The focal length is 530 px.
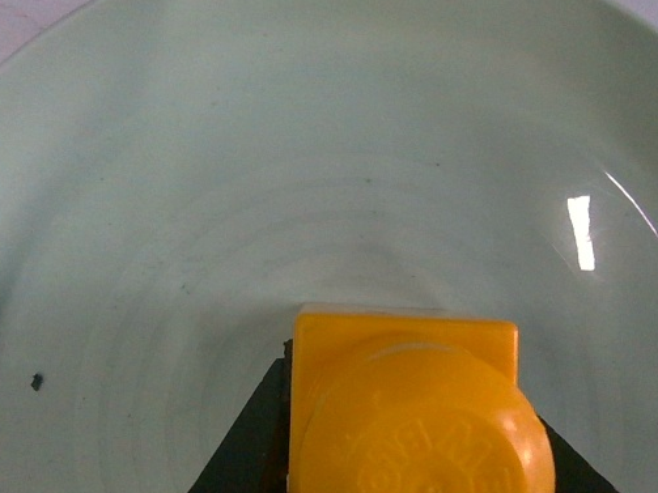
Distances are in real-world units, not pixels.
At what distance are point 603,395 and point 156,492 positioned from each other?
0.095 meters

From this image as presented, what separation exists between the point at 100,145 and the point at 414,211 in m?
0.066

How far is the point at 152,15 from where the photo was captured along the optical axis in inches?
4.09

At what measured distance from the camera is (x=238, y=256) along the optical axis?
0.111 metres

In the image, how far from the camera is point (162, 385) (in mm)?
109

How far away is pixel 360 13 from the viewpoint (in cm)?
10.9

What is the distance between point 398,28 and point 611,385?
8.7 centimetres

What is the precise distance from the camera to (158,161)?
11.2 centimetres

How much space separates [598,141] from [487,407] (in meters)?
0.074

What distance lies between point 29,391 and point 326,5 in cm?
9.9

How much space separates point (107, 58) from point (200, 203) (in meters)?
0.033

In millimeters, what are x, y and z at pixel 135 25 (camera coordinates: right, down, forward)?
(-37, -43, 104)

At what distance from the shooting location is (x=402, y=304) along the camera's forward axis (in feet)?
0.350

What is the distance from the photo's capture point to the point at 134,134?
0.363 feet

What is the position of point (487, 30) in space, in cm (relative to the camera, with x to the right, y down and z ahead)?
(3.2, -4.3, 10.7)

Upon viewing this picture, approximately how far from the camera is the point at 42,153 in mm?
106

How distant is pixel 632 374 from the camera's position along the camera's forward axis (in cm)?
11.0

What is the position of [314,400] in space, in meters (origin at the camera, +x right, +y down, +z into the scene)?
(-0.002, 0.021, 0.073)
